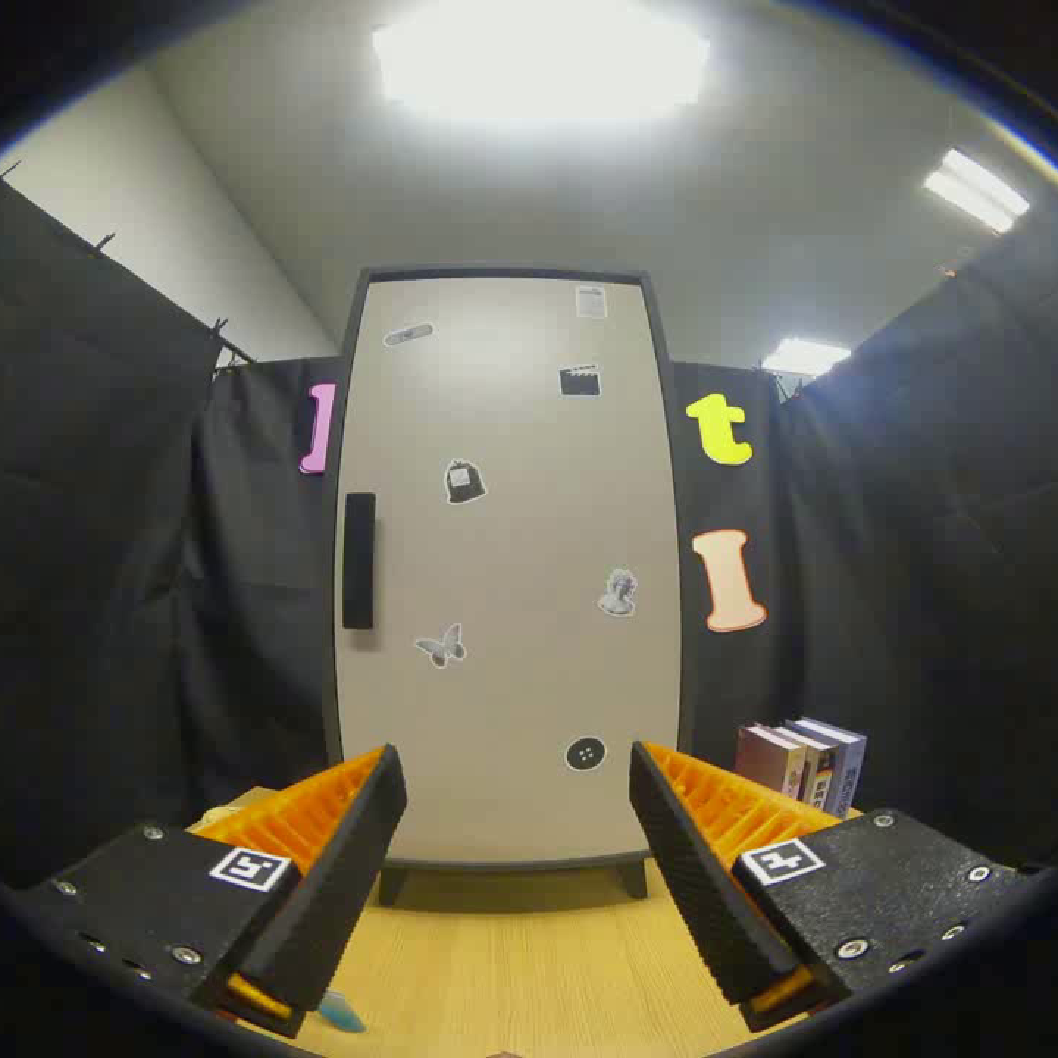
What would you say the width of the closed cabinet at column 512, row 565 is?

about 32.6 cm

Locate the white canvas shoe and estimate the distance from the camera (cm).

white canvas shoe not visible

